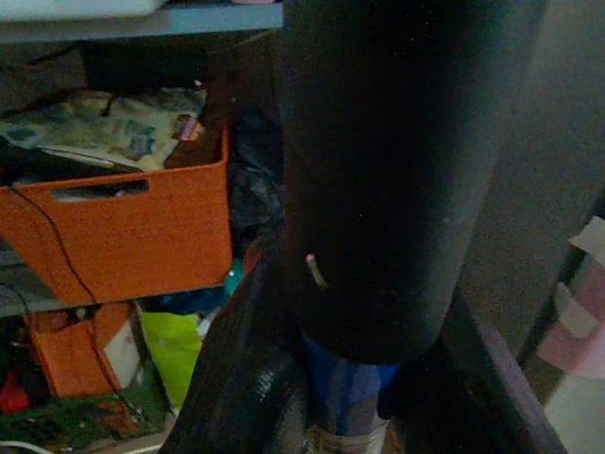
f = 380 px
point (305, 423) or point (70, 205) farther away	point (70, 205)
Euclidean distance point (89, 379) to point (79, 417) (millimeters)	106
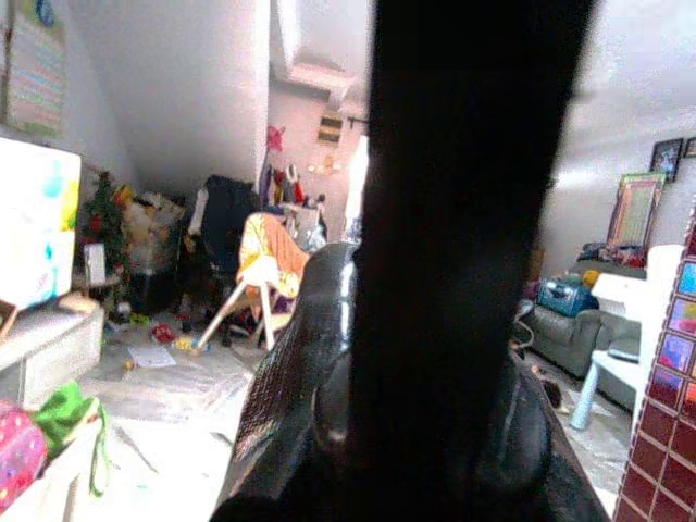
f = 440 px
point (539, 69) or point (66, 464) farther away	point (66, 464)
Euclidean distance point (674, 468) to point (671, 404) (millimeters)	73
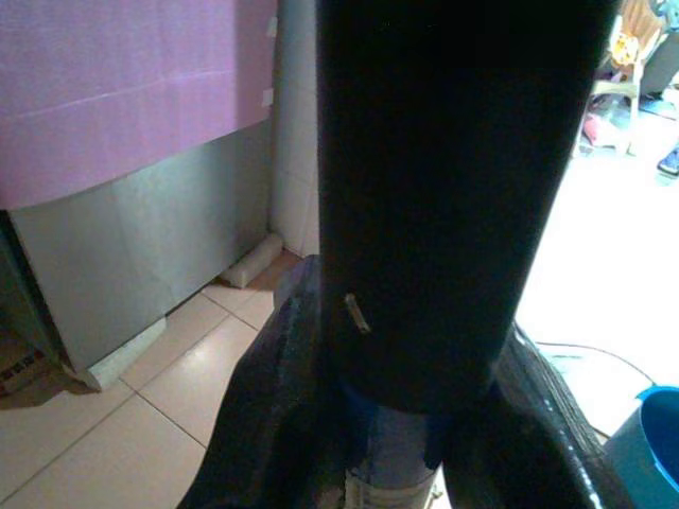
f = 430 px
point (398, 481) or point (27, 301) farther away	point (27, 301)
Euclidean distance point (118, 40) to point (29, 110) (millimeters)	145
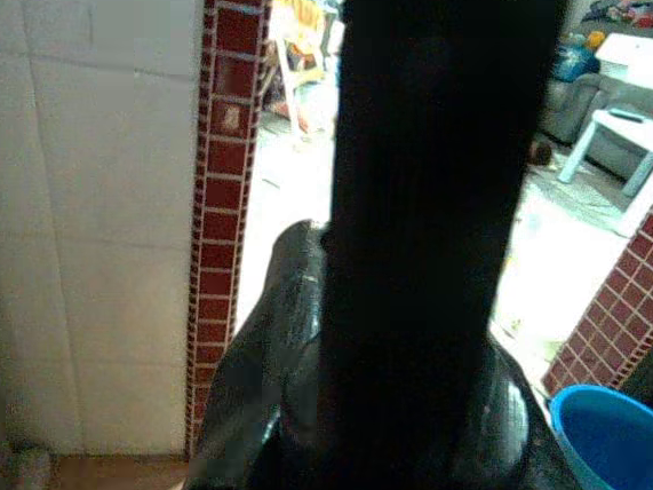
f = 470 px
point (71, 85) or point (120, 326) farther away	point (120, 326)
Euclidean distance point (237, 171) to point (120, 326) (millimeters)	324
